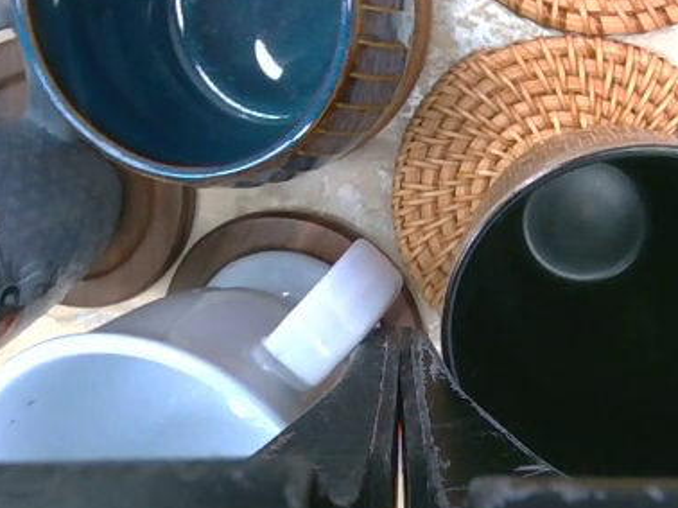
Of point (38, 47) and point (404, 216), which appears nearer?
point (38, 47)

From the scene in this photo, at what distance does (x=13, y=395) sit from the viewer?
0.494ft

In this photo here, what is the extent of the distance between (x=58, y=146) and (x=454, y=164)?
11.2 cm

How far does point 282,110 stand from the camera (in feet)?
0.668

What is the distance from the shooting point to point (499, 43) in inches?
7.72

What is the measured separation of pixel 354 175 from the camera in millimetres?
218

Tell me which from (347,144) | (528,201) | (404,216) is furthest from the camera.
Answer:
(404,216)

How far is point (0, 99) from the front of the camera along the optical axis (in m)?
0.235

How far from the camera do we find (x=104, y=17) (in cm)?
17.6

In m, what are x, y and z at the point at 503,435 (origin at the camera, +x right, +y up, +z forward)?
(0.020, -0.022, 0.084)

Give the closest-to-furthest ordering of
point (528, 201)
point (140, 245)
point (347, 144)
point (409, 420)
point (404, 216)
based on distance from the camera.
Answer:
point (409, 420) → point (347, 144) → point (528, 201) → point (404, 216) → point (140, 245)

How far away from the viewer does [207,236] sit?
0.231m

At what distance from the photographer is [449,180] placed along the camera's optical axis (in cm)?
20.5

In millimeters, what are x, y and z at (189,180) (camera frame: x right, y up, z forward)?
(-32, 16, 156)

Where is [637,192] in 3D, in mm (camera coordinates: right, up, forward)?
(81, 16, 184)

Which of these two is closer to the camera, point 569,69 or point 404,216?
point 569,69

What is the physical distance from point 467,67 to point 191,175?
0.283 ft

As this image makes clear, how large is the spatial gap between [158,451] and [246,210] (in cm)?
7.8

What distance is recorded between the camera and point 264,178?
0.528 feet

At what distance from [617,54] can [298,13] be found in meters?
0.088

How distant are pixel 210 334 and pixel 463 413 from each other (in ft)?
0.222

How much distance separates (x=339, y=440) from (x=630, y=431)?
3.23 inches

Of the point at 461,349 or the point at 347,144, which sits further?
the point at 347,144
